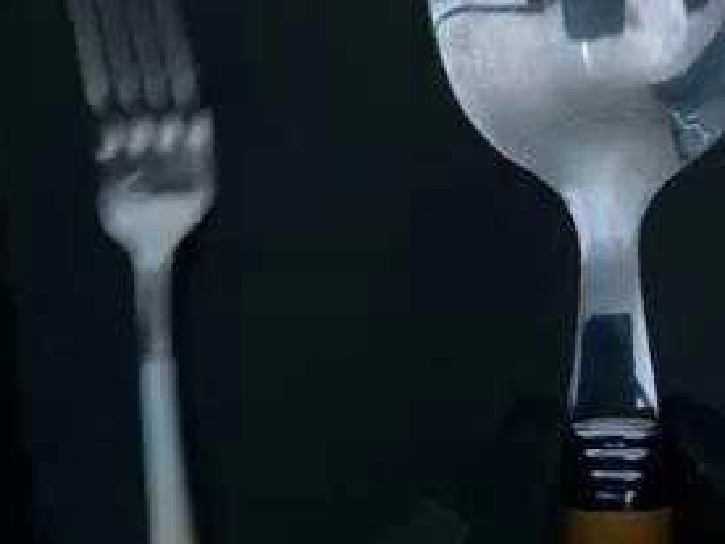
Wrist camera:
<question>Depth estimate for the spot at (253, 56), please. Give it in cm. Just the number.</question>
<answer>18.5</answer>
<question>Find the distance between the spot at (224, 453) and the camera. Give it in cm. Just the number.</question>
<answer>17.1</answer>
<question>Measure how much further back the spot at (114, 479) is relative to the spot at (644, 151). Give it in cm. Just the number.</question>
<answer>7.2</answer>
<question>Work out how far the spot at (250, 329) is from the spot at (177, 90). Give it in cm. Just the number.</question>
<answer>5.1</answer>
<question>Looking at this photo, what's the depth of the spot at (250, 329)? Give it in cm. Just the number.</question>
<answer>17.5</answer>
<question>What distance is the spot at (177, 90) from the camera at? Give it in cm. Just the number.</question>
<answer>18.3</answer>
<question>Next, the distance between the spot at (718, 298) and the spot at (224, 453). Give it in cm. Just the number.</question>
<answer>10.3</answer>
